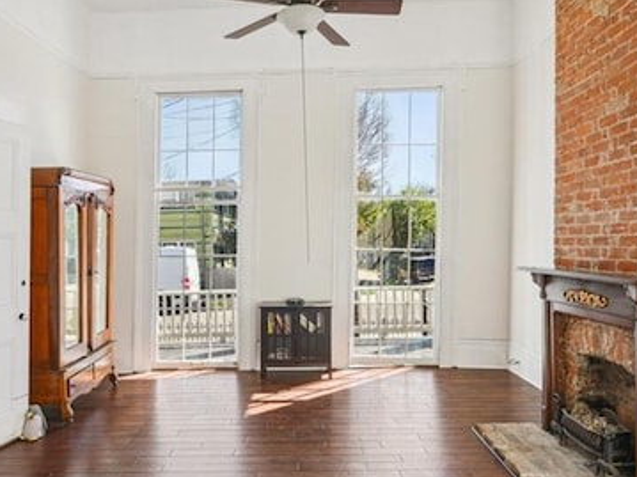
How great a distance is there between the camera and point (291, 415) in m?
4.50

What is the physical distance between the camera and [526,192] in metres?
5.64

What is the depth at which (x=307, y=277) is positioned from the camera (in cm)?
611

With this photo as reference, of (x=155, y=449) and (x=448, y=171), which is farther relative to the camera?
(x=448, y=171)

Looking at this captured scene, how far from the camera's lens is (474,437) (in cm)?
407

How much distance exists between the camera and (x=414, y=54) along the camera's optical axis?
6.10m

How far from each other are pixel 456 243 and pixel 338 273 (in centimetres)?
129

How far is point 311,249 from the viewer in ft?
20.0

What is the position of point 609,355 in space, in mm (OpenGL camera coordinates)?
(1695, -684, -3423)

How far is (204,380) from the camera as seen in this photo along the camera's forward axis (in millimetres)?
5650

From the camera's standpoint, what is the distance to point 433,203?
622 cm

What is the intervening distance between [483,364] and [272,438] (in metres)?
2.96

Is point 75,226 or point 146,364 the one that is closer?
point 75,226

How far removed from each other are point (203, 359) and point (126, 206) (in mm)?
1860

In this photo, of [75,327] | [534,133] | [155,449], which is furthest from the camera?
[534,133]

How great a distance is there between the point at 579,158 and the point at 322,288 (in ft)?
9.82

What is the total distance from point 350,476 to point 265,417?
1229mm

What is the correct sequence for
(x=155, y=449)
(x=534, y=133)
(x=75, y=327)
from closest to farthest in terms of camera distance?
(x=155, y=449), (x=75, y=327), (x=534, y=133)

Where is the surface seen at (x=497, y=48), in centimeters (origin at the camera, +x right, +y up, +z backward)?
(187, 199, -605)

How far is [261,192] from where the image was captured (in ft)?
20.1

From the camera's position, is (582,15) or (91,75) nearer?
(582,15)

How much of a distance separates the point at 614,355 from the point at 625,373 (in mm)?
147

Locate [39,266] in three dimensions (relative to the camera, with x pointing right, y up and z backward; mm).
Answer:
(-2153, -219, -4283)
